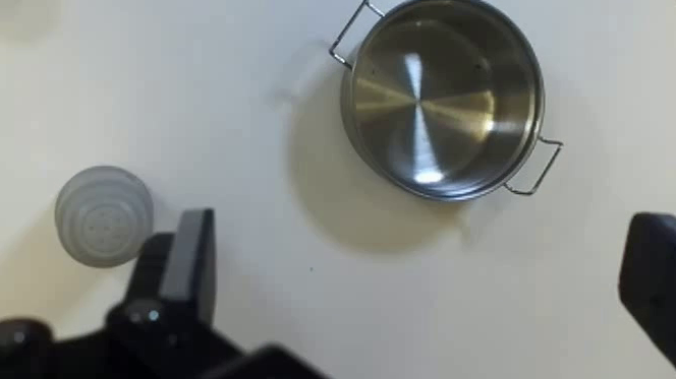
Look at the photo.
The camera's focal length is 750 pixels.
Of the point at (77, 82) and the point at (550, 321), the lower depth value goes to the point at (77, 82).
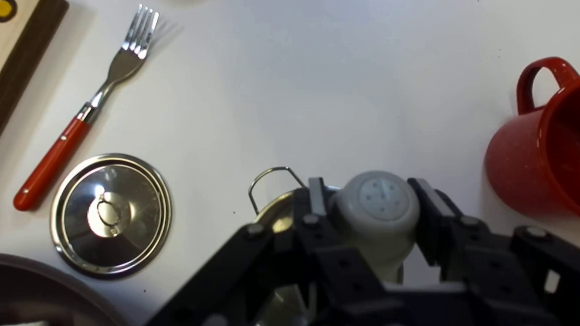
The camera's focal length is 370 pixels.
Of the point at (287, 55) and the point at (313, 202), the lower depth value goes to the point at (313, 202).
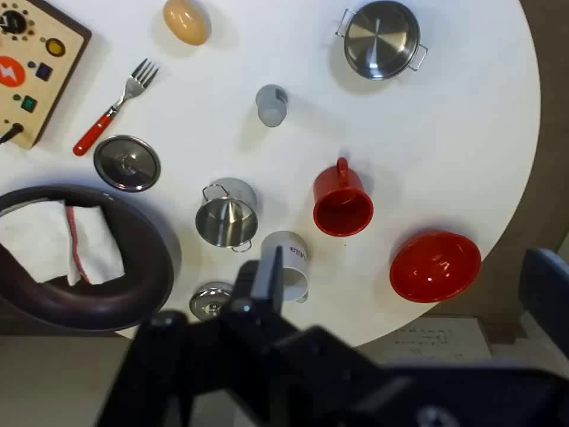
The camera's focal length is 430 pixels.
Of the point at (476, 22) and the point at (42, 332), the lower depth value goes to the point at (476, 22).
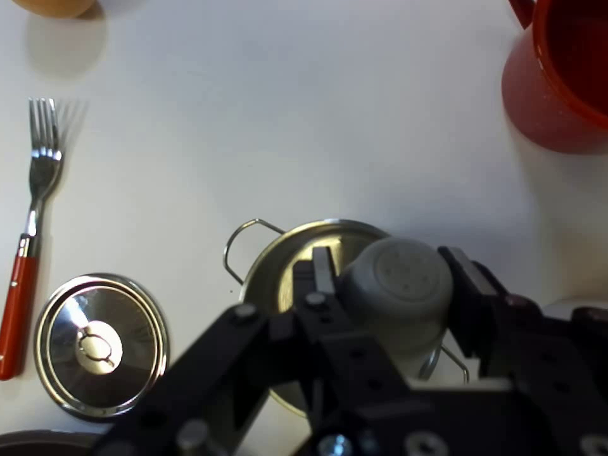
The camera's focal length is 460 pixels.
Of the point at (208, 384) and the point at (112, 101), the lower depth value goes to the point at (208, 384).
